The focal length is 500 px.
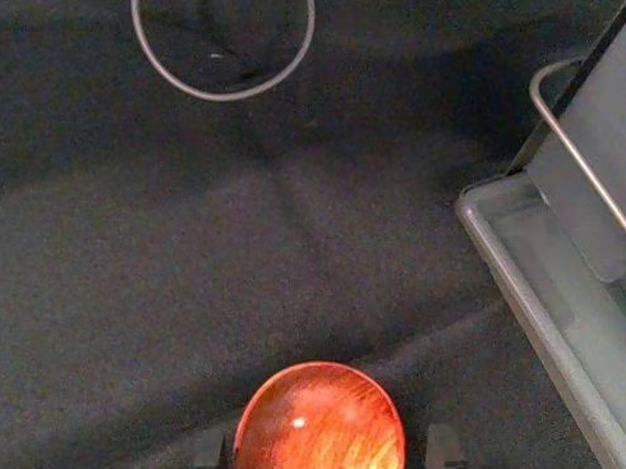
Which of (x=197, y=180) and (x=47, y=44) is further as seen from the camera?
(x=47, y=44)

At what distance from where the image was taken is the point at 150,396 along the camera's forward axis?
0.203 m

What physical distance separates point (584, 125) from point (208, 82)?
0.189 m

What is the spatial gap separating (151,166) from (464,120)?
0.170m

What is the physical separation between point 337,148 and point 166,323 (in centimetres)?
12.5

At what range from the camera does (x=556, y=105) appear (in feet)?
0.632

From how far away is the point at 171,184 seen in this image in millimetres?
250

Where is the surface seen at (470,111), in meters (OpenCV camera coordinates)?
(0.088, -0.068, 0.286)

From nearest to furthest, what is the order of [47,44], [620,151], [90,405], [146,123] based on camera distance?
[620,151] < [90,405] < [146,123] < [47,44]

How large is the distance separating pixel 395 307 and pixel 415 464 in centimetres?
6.7

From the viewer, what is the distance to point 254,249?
0.237 meters

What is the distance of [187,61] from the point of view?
289 millimetres

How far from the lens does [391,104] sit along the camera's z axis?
11.23 inches

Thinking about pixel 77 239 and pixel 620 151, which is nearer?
pixel 620 151

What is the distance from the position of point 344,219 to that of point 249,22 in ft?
0.473

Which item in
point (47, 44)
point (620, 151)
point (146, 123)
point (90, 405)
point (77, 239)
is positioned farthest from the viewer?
point (47, 44)

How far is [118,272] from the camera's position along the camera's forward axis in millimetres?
227

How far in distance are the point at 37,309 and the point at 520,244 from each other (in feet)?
0.726

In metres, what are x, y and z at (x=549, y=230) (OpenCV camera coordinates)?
(0.112, -0.002, 0.243)

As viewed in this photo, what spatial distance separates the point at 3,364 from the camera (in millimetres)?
204

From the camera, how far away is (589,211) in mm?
194

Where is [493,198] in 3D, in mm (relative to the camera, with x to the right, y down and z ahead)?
(85, -17, 240)

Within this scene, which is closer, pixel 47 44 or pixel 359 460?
pixel 359 460
